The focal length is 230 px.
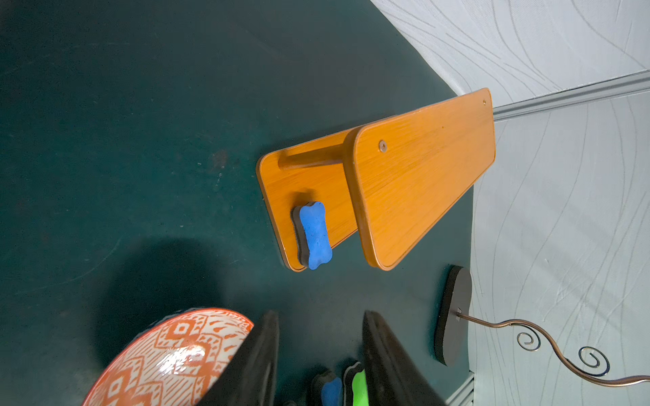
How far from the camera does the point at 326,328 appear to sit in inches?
12.17

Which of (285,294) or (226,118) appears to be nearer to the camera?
(226,118)

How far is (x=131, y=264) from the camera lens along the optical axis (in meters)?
0.180

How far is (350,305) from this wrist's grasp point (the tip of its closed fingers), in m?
0.267

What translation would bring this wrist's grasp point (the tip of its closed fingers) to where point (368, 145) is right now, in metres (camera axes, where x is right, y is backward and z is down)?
(0.030, -0.049, -0.080)

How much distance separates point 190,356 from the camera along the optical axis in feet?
0.645

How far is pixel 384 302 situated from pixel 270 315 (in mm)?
349

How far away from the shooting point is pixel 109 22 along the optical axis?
0.172 metres

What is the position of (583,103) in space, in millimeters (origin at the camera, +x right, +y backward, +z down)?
(625, -541, -207)

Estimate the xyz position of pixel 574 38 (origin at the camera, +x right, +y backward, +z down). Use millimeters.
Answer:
(471, -422, -276)

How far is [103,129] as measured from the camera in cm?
17.0

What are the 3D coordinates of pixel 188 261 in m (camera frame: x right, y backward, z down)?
(-0.120, -0.205, 0.054)

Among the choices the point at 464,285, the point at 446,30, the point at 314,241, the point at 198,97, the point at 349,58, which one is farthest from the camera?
the point at 464,285

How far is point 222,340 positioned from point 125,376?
0.220ft

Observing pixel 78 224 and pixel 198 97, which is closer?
pixel 78 224

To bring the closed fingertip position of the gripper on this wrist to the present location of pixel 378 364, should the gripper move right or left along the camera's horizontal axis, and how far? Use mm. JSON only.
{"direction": "right", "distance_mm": 19}

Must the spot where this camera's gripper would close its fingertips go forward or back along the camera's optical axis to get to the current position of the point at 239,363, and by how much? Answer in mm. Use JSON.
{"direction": "back", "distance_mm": 28}

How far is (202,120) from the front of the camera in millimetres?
213

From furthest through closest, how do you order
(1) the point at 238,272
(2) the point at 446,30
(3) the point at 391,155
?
1. (2) the point at 446,30
2. (1) the point at 238,272
3. (3) the point at 391,155

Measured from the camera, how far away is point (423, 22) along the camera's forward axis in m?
0.409

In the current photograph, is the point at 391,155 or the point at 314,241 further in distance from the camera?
the point at 314,241

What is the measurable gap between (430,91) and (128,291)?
581 mm

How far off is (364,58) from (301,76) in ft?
0.444

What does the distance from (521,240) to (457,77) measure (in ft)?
1.407

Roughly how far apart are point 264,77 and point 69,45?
14.8 centimetres

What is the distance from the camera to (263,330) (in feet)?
0.264

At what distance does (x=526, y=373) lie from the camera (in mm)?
576
